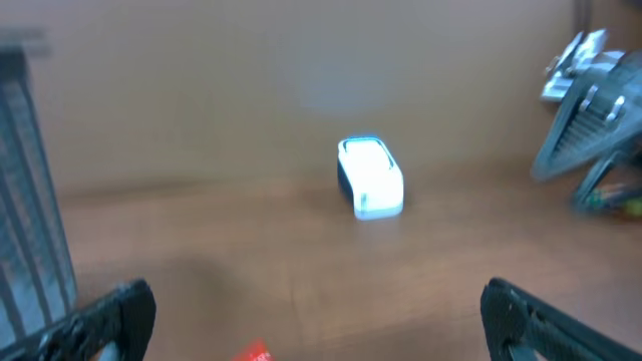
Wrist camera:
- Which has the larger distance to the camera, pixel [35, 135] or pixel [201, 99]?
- pixel [201, 99]
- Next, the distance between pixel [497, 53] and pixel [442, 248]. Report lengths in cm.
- 45.7 centimetres
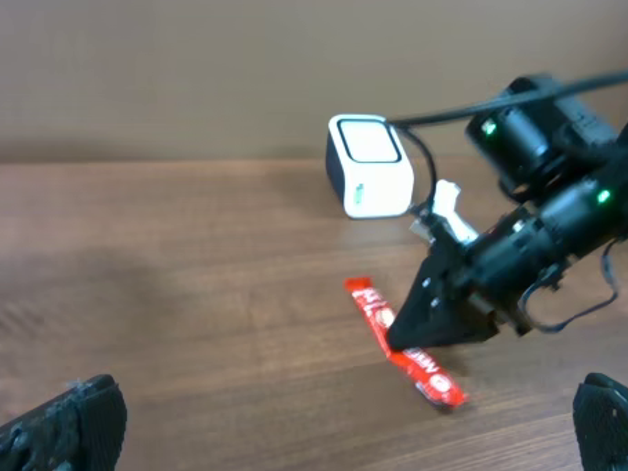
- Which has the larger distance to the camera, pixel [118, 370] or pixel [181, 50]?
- pixel [181, 50]
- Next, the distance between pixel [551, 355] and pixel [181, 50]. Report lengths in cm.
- 52.9 centimetres
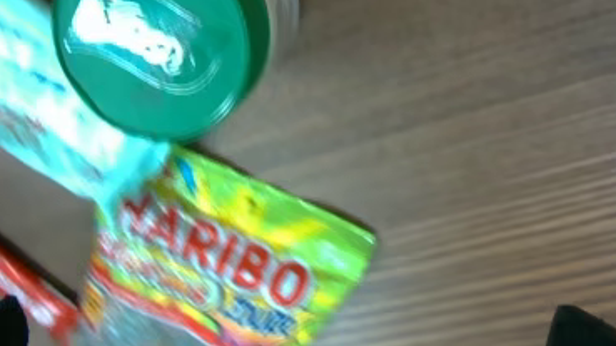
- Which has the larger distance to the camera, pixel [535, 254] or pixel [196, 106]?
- pixel [535, 254]
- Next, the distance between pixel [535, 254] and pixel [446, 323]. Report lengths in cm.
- 5.9 centimetres
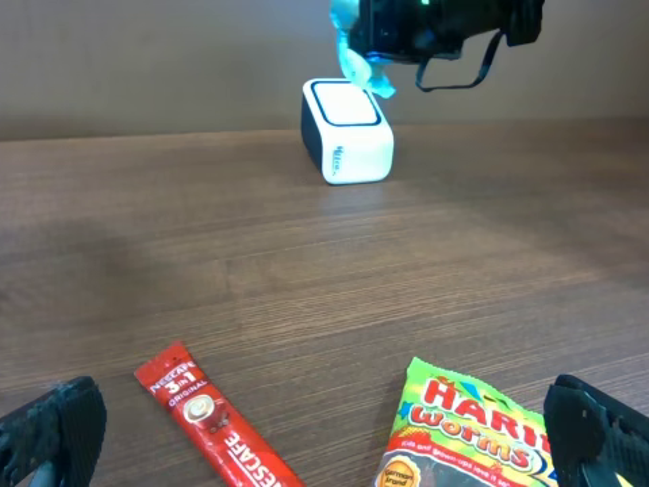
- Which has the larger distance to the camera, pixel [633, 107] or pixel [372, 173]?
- pixel [633, 107]
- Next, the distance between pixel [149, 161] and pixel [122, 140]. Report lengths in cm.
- 7.2 centimetres
